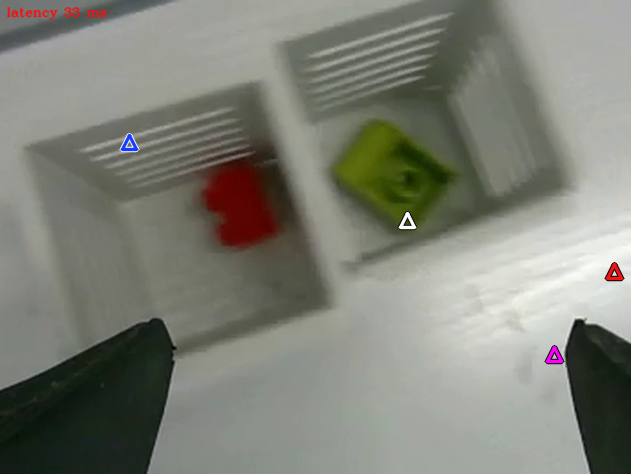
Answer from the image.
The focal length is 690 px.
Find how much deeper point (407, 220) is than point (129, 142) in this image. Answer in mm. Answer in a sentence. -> I'd say 64 millimeters.
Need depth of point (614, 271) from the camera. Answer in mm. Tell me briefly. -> Somewhere near 311 millimeters.
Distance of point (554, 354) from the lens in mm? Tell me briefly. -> 307 millimeters.
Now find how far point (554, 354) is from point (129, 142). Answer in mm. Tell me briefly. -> 203 millimeters
